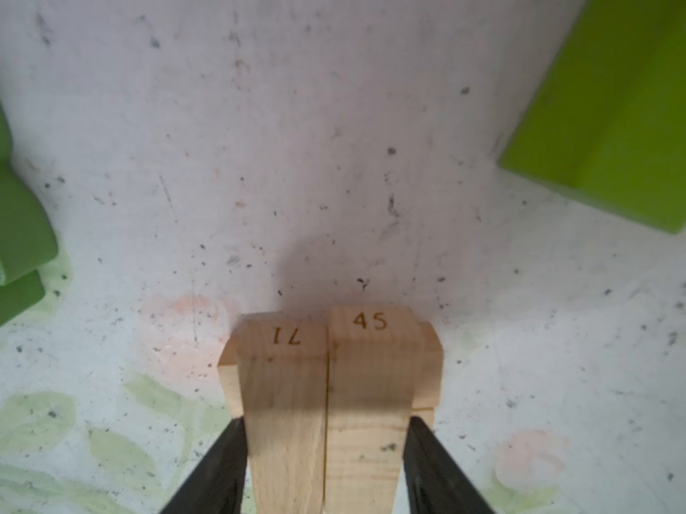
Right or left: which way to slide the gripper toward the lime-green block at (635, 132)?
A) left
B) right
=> B
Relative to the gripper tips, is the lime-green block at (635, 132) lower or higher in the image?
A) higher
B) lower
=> A
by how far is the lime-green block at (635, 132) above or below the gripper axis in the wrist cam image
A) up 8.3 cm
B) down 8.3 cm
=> A
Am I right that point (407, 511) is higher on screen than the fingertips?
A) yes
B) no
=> B
